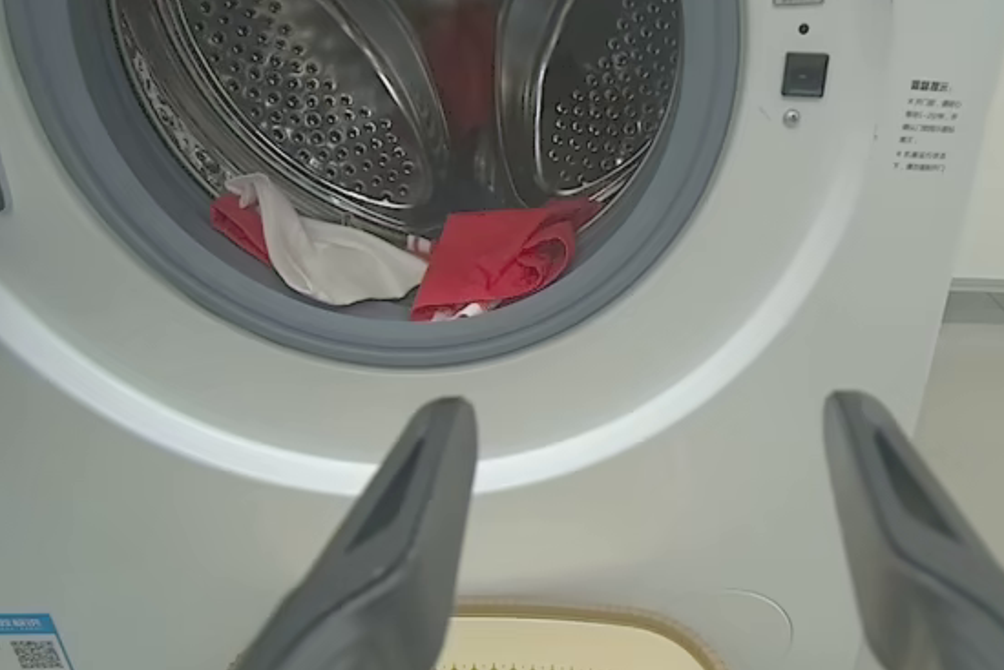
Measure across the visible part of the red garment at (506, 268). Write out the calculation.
Real size ~ 5.4 cm
Endpoints: (494, 213), (514, 300)
Size in the image = sqrt((514 - 494)**2 + (300 - 213)**2) = 89 px
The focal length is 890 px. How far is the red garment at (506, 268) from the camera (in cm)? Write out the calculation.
Depth = focal length * real size / size in the image = 890 * 5.4 / 89 = 54.0 cm
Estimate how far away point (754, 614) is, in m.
0.64
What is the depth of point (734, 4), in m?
0.44
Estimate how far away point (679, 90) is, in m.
0.45
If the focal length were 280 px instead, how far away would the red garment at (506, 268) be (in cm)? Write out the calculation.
Depth = focal length * real size / size in the image = 280 * 5.4 / 89 = 17.0 cm
